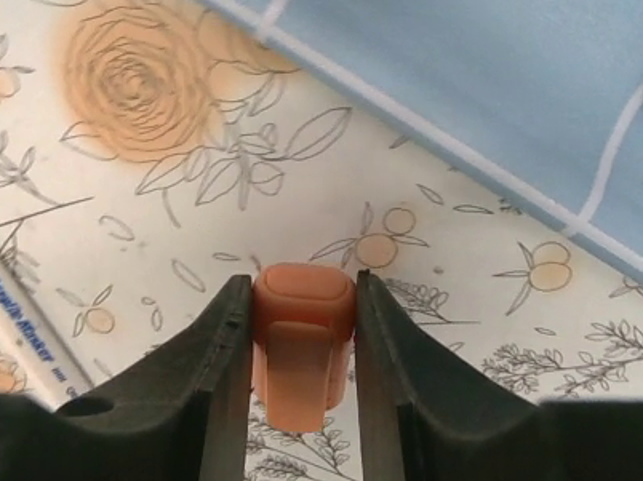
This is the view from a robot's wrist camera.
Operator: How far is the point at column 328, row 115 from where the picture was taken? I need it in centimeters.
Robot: Around 15.9 cm.
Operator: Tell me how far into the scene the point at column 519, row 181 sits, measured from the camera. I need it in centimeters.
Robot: Around 13.9 cm.
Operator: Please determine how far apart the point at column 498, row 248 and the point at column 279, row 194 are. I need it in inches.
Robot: Around 2.4 in.
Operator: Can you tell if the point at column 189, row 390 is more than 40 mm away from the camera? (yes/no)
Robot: Yes.
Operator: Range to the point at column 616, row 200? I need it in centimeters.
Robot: Around 14.3 cm.
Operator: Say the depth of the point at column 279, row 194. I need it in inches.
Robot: Around 6.7 in.
